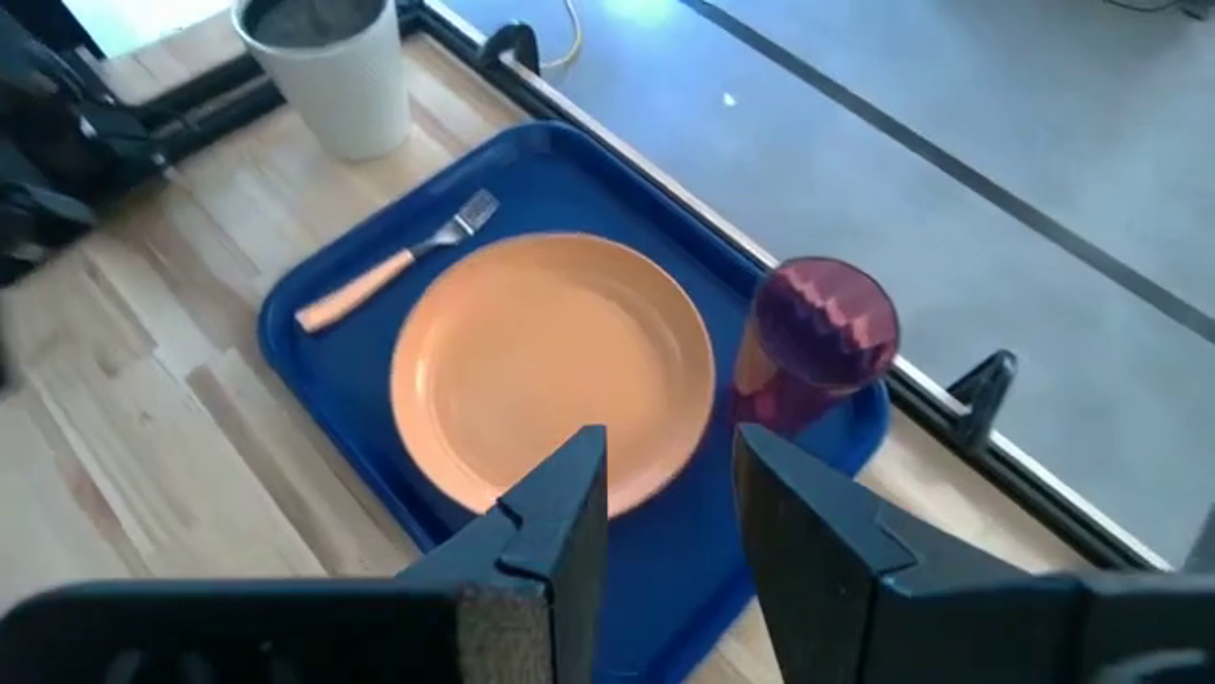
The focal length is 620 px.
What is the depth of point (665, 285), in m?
0.521
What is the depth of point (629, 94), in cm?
197.4
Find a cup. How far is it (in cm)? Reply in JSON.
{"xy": [821, 335], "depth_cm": 36.5}
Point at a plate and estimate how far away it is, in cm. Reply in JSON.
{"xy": [555, 344], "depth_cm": 52.1}
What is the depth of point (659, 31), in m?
2.124
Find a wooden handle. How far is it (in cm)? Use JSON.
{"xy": [338, 303], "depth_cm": 52.6}
